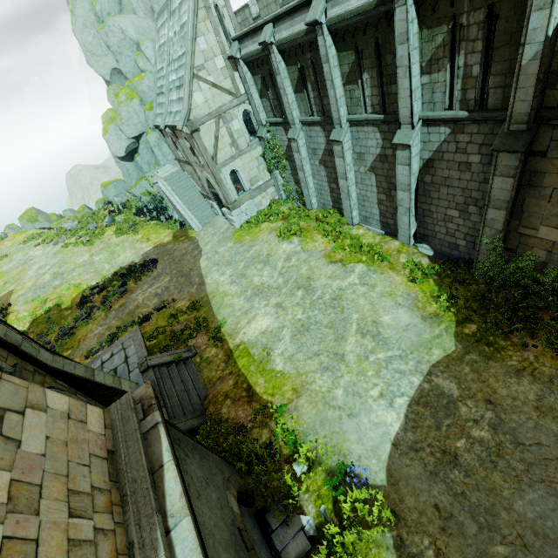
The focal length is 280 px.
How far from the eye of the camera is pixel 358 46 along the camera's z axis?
1061 cm

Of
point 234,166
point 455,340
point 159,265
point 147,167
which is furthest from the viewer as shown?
point 147,167

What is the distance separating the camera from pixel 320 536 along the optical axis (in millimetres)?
7422

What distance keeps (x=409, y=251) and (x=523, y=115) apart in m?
6.59

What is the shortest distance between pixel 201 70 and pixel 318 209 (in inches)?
417

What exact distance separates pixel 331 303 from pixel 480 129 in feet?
26.3

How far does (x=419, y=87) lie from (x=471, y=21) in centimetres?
213

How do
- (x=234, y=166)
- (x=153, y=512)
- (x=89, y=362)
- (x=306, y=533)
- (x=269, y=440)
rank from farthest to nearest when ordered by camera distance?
(x=234, y=166) > (x=89, y=362) > (x=269, y=440) > (x=306, y=533) > (x=153, y=512)

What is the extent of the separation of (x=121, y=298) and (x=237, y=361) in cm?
1255

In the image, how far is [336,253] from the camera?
1478cm

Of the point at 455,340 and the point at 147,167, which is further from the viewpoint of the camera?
the point at 147,167

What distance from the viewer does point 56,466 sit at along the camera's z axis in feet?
12.2

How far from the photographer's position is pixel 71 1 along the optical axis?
1024 inches

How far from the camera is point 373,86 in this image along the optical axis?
11.2 meters

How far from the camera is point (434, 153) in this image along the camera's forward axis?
10648 mm

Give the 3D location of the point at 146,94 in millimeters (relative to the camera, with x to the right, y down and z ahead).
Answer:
(-12886, -17990, 27219)

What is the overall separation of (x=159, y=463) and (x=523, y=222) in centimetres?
1248

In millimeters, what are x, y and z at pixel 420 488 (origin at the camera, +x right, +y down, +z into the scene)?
(3727, 5516, 7340)

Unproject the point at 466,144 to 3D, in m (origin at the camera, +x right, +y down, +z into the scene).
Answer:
(6.46, -4.63, 9.59)

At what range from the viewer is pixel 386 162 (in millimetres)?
12641

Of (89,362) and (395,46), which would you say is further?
(89,362)

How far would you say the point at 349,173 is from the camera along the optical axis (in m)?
14.5

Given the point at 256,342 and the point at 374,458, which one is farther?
the point at 256,342
